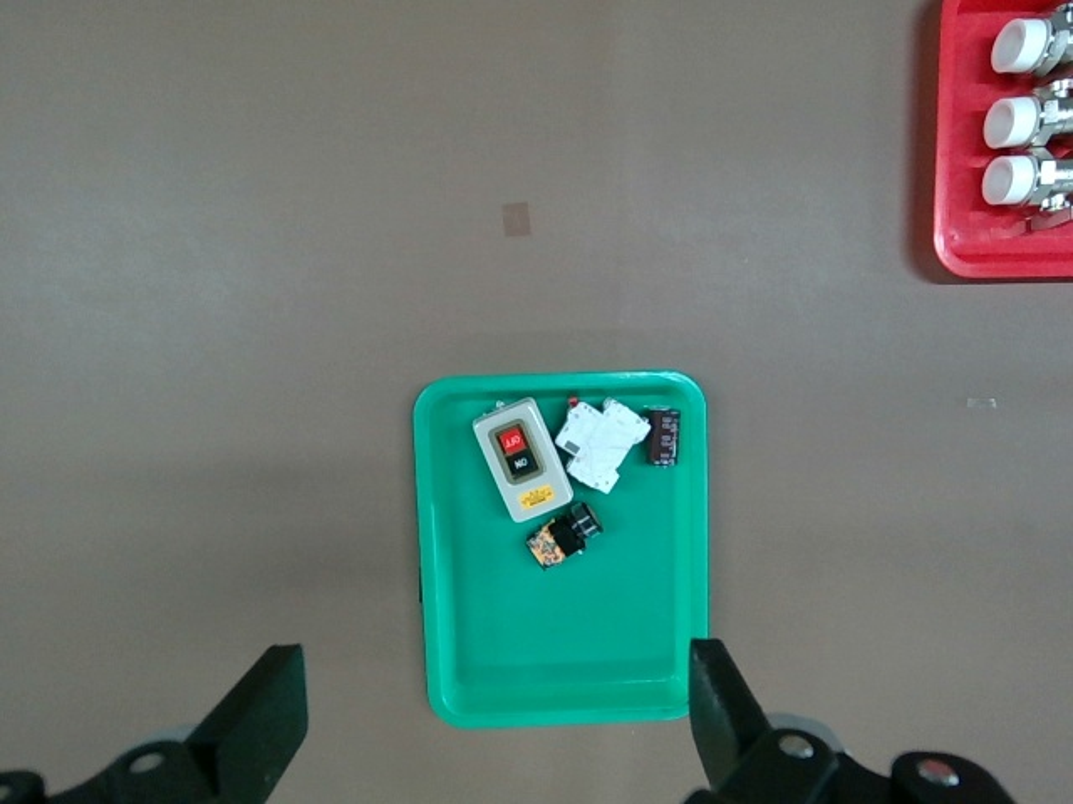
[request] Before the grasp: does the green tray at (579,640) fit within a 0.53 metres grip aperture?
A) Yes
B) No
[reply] A)
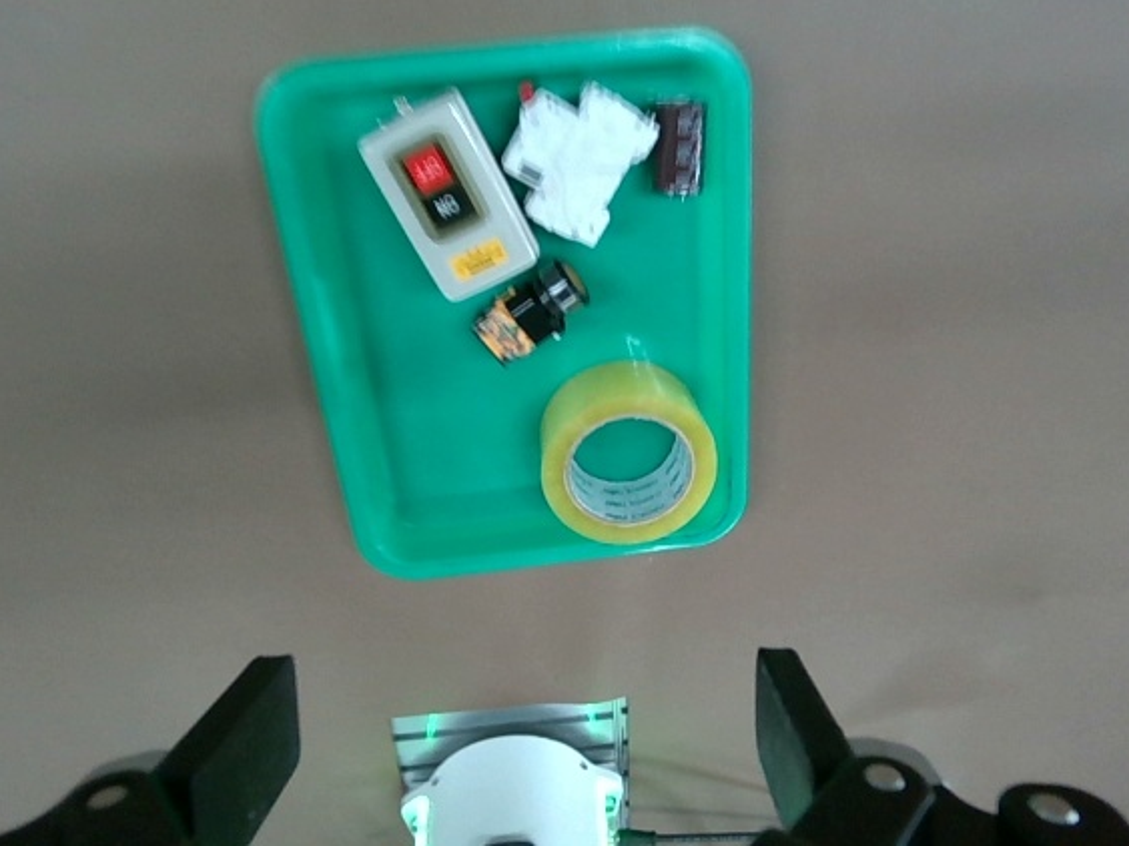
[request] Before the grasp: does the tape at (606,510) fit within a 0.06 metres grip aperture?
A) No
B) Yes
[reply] A)
